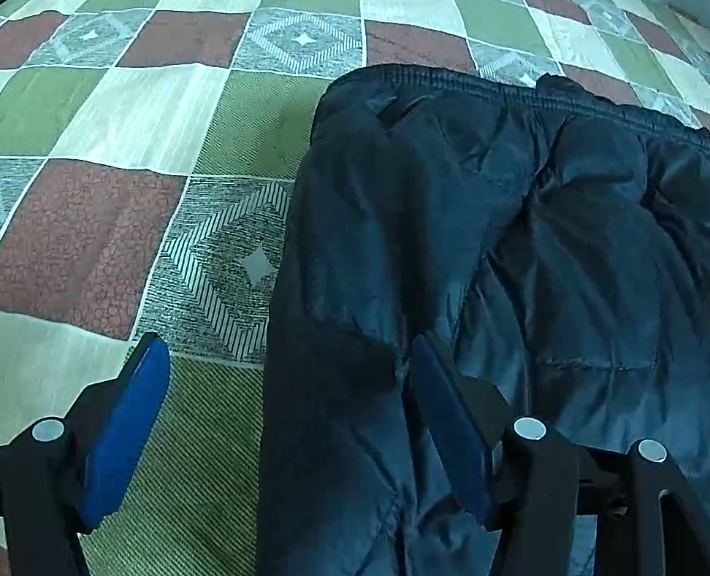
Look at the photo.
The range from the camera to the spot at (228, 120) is 263 millimeters.
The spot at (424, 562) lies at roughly 115 millimeters from the camera.
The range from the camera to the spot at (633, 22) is 415 millimeters.
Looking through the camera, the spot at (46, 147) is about 236 millimeters away.
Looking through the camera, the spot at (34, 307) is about 178 millimeters away.
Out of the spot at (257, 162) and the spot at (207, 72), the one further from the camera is the spot at (207, 72).
